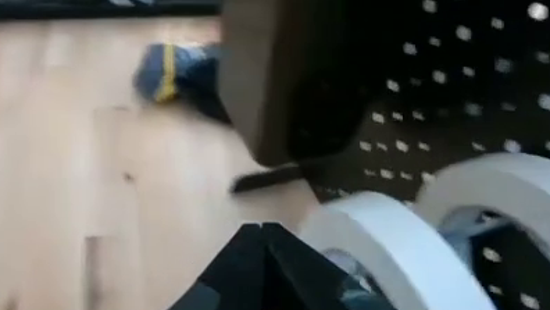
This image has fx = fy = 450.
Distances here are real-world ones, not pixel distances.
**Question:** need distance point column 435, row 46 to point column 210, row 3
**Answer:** Around 0.414 m

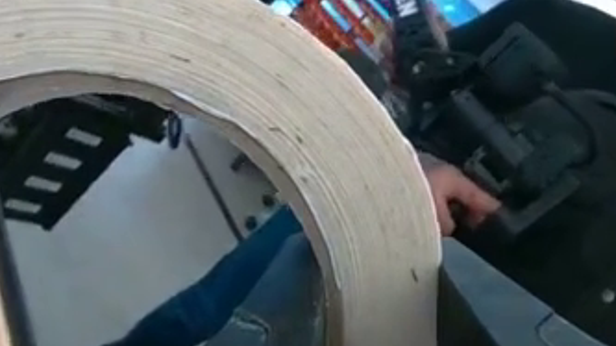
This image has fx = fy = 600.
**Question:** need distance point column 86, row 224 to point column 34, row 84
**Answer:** Around 2.009 m

